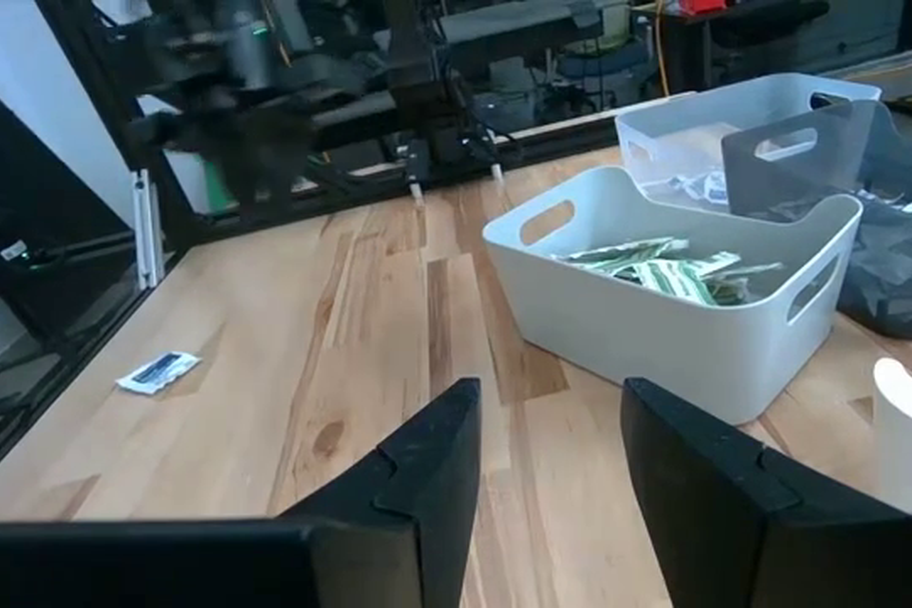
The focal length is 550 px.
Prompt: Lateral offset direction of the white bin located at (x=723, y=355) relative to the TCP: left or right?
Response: Right

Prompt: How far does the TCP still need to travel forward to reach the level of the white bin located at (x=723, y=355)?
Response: Approximately 5.5 inches

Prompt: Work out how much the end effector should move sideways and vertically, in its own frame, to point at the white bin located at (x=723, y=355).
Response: 3.7 inches right, 2.3 inches down

